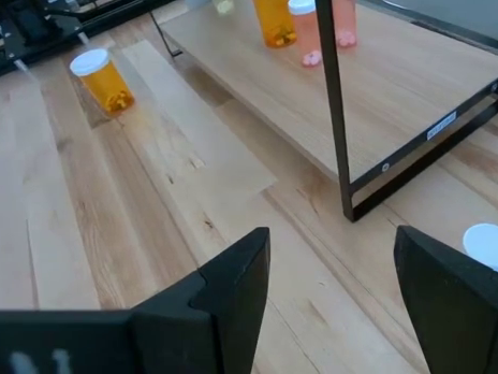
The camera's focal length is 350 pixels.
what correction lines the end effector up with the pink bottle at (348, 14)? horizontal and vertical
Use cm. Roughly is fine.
3cm right; 9cm up

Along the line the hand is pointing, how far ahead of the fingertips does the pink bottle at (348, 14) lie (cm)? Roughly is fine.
approximately 28cm

